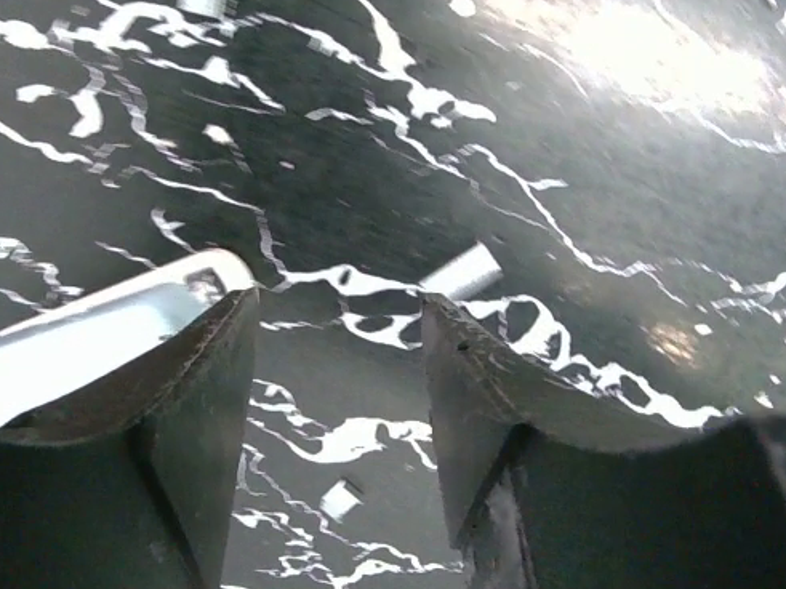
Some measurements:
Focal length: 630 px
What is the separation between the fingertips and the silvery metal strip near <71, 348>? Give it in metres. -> 0.087 meters.
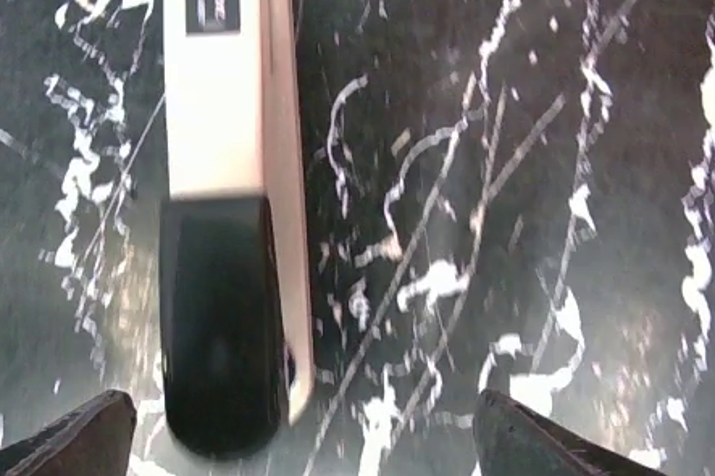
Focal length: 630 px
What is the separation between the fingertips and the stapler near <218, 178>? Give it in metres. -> 0.058 meters.
